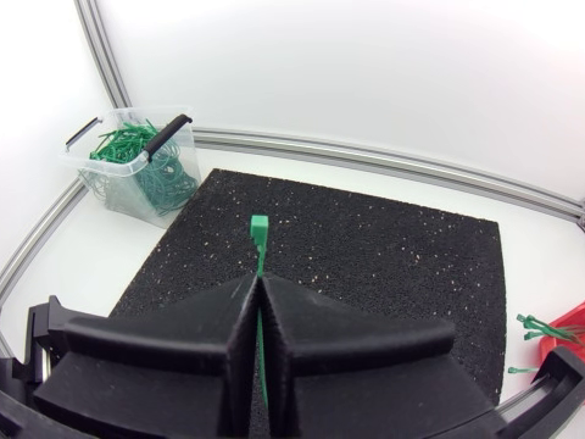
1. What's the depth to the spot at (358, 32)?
15.5 in
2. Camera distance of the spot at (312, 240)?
17.3 in
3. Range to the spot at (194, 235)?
18.1 in
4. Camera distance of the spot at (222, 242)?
17.7 in
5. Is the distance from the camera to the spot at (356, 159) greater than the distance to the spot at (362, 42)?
Yes
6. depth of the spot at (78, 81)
19.6 in
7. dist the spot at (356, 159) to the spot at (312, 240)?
8.5 in
